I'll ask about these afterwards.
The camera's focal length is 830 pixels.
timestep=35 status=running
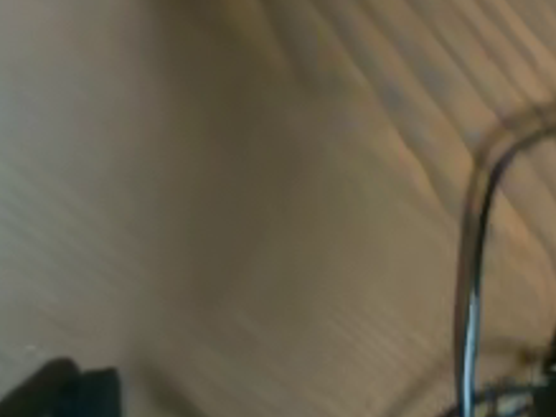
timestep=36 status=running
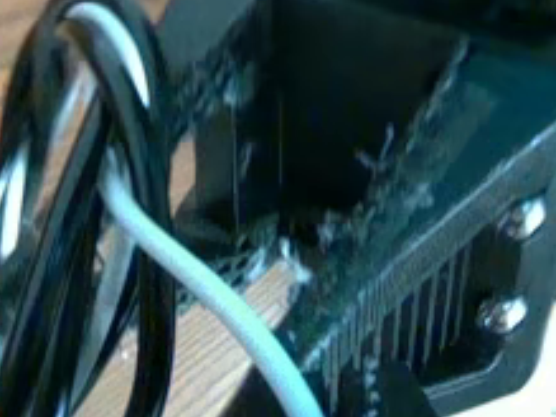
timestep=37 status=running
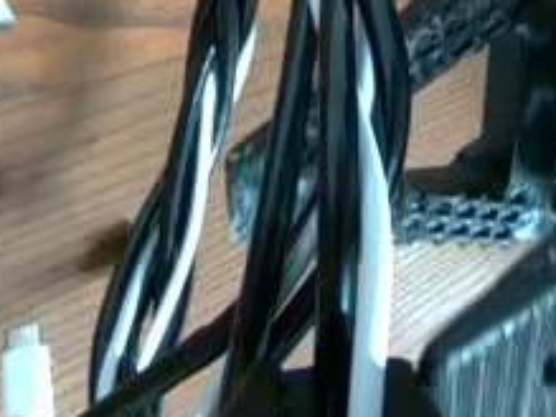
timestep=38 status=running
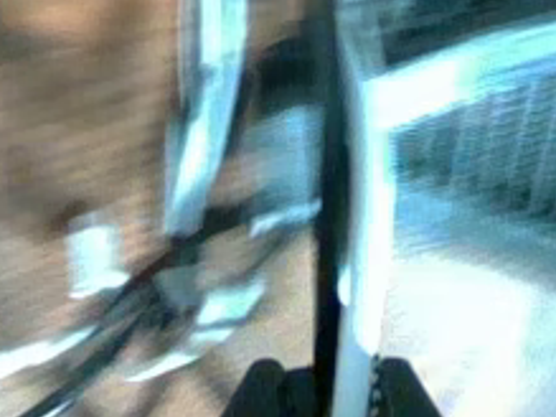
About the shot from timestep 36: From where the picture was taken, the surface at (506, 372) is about 14 cm away.
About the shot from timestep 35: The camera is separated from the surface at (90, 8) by 24 cm.
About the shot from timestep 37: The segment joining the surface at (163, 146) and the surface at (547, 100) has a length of 13 cm.
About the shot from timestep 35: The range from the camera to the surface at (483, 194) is 30 cm.
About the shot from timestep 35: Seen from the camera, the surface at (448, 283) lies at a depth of 31 cm.
